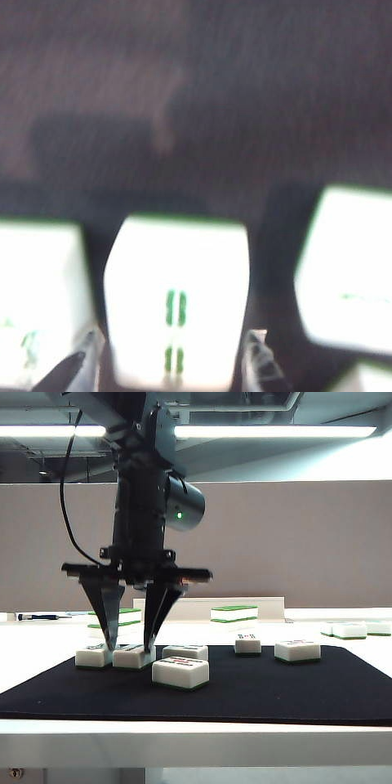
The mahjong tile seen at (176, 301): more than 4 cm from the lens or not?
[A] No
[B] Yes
[B]
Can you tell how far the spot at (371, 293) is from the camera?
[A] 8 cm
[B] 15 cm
[A]
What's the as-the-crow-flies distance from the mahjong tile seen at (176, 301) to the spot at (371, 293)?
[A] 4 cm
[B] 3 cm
[A]
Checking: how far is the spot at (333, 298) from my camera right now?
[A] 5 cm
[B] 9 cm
[B]
